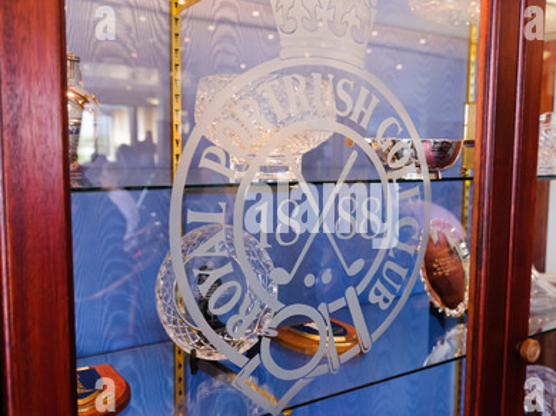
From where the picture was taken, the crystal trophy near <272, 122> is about 61.5 in away.
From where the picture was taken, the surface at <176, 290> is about 60.1 in away.
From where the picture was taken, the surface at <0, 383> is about 50.7 in away.
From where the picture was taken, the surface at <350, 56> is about 64.5 in away.
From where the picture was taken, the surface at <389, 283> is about 67.0 in away.
